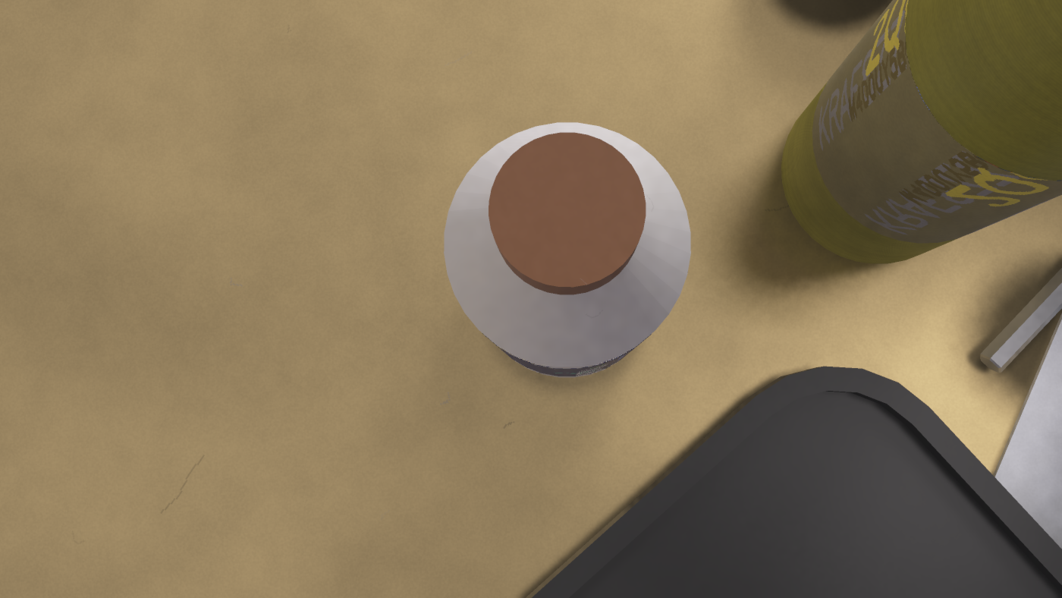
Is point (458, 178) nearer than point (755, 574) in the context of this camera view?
No

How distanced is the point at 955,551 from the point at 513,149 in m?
0.19

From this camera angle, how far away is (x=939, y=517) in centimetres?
29.4

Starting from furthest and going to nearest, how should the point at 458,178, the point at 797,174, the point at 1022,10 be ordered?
the point at 458,178 → the point at 797,174 → the point at 1022,10

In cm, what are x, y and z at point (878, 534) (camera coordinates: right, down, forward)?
(10.5, 7.1, 29.4)

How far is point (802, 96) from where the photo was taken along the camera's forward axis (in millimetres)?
315

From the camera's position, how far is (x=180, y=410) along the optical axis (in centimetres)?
31.1

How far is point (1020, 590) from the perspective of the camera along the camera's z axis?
0.29 metres

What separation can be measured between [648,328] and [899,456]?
0.12 m

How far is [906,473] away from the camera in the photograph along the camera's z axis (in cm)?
29.6

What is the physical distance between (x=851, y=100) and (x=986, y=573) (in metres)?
0.15

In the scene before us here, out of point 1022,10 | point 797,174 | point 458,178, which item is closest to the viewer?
point 1022,10

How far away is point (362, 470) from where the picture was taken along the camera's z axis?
0.31 meters

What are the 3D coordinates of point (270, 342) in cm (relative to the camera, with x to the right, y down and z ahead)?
(-8.4, 1.4, 31.2)

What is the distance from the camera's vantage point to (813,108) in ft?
0.91

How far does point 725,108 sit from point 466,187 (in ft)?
0.42

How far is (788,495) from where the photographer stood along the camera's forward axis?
0.973 feet

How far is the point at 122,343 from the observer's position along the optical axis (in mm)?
314

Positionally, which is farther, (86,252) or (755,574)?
(86,252)

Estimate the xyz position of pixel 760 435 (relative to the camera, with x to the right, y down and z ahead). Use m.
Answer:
(0.071, 0.042, 0.299)

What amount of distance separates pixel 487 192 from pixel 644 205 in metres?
0.04

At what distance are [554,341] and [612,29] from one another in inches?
5.76

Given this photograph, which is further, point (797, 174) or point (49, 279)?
point (49, 279)
